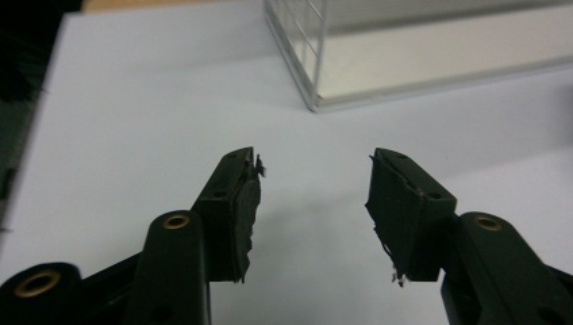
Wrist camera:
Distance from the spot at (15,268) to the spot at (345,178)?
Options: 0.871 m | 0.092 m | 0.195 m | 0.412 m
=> 0.195 m
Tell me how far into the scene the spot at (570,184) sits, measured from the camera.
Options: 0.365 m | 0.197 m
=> 0.197 m
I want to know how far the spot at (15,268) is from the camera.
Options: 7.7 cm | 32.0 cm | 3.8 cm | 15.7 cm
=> 15.7 cm
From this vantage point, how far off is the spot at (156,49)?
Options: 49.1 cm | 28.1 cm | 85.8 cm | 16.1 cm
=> 28.1 cm
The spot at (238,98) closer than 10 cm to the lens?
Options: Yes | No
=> No
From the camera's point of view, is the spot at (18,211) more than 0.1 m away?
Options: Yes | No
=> Yes
